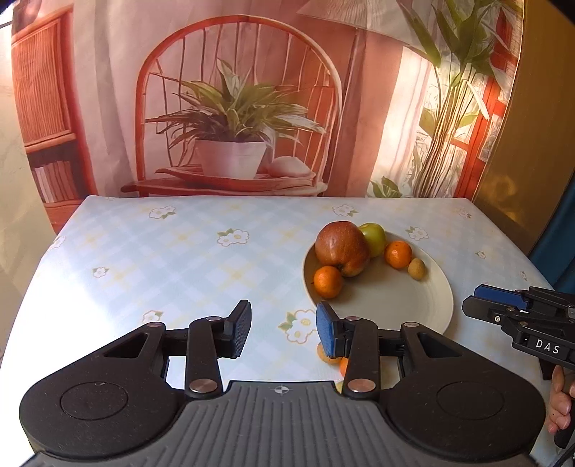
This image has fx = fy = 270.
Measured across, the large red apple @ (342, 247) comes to 2.7 inches.
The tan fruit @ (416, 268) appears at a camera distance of 12.7 inches.
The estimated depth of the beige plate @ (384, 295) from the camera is 12.2 inches.
